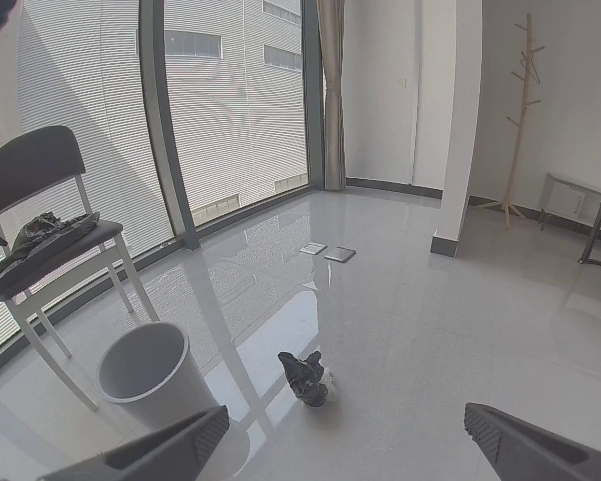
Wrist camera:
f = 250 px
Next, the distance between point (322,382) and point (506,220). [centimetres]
183.0 cm.
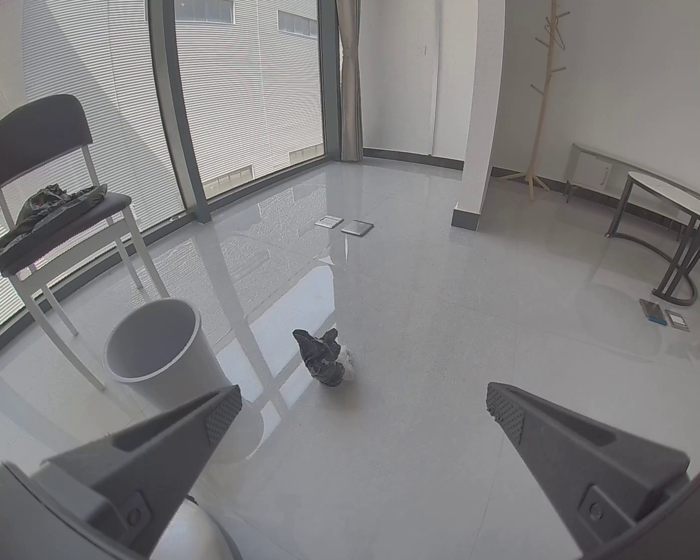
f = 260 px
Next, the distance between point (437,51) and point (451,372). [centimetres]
238.8 cm.
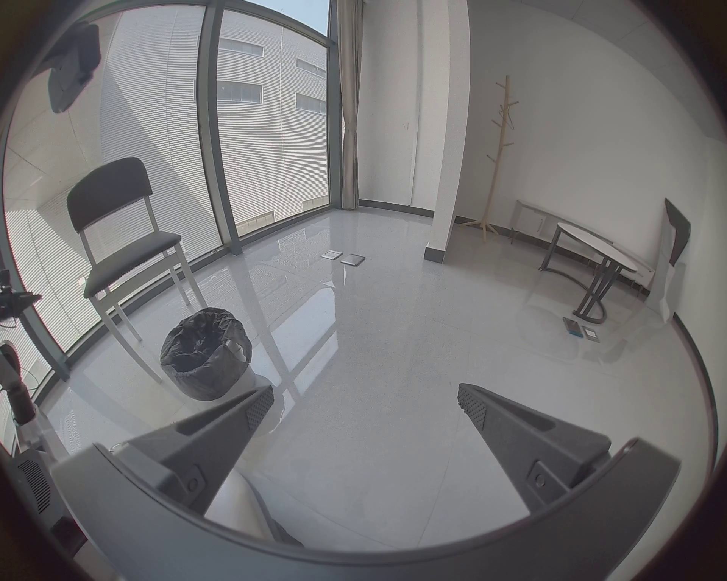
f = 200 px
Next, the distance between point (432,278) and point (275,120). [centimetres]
187.7 cm.
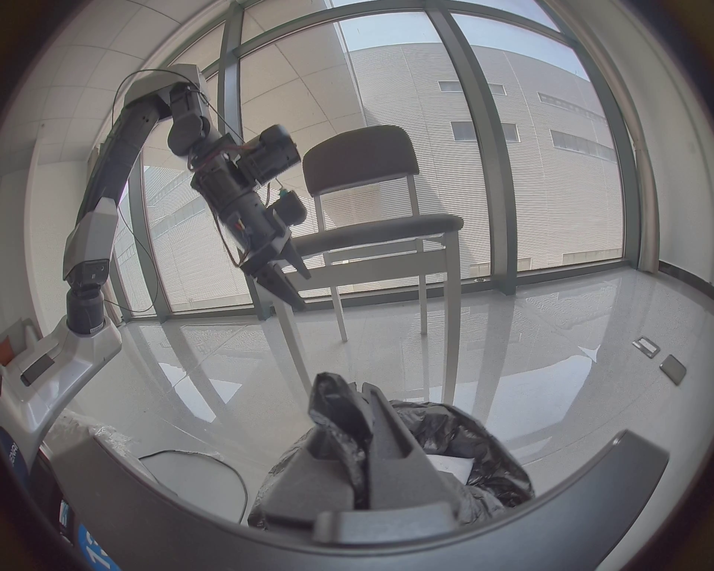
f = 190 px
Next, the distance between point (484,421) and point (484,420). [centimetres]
0.3 cm.
